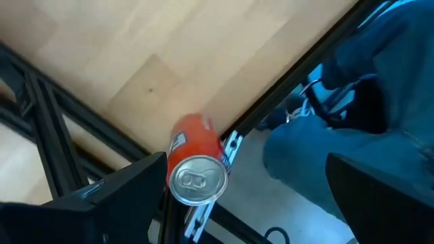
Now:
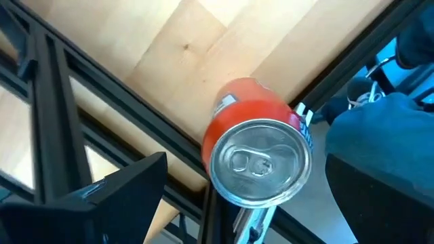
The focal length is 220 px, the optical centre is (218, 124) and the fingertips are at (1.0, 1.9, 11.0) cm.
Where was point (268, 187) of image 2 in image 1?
[203, 193]
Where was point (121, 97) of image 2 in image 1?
[97, 125]
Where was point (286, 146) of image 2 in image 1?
[214, 170]
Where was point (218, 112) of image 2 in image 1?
[174, 147]
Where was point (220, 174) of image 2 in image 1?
[176, 186]
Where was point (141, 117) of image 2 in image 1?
[113, 140]
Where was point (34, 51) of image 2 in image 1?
[34, 94]
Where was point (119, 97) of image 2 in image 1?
[95, 125]
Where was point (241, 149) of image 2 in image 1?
[188, 172]
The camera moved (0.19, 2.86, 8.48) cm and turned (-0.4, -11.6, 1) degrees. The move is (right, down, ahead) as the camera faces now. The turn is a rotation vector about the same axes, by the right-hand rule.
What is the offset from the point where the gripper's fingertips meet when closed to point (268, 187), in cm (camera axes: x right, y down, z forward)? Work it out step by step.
Same point in image 1: (203, 193)
Lens distortion: small
Corrected for the turn = (203, 193) rotated by (0.4, 11.6, -1) degrees = (249, 192)
Shift in x = 249 - 268 = -19 px
Pixels from centre = 249 - 218 = 31 px
Depth = (focal length · move right - pixels from centre · move ahead) / shift = (220 · 0.19 - 31 · 8.48) / (-19) = (41.8 - 262.88) / (-19) = -221.08 / (-19) = 11.6 cm
Right of the camera = (x - centre x) · depth / focal length = (268 - 218) · 11.6 / 220 = 2.6 cm
Down from the camera = (y - centre y) · depth / focal length = (187 - 124) · 11.6 / 220 = 3.3 cm
From the fingertips = (right, down, depth) - fingertips = (2.6, 3.3, 11.6) - (1.0, 1.9, 11.0) = (1.6, 1.4, 0.6) cm
Between the fingers? maybe
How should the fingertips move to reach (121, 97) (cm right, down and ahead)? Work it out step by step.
Same point in image 1: (97, 125)
Lens distortion: small
Corrected for the turn = (97, 125) rotated by (0.4, 11.6, -1) degrees = (150, 125)
Shift in x = 150 - 121 = 29 px
Pixels from centre = 150 - 218 = -68 px
Depth = (focal length · move right - pixels from centre · move ahead) / shift = (220 · 0.19 - (-68) · 8.48) / 29 = (41.8 - (-576.64)) / 29 = 618.44 / 29 = 21.3 cm
Right of the camera = (x - centre x) · depth / focal length = (121 - 218) · 21.3 / 220 = -9.4 cm
Down from the camera = (y - centre y) · depth / focal length = (97 - 124) · 21.3 / 220 = -2.6 cm
From the fingertips = (right, down, depth) - fingertips = (-9.4, -2.6, 21.3) - (1.0, 1.9, 11.0) = (-10.4, -4.5, 10.3) cm
Between the fingers? no
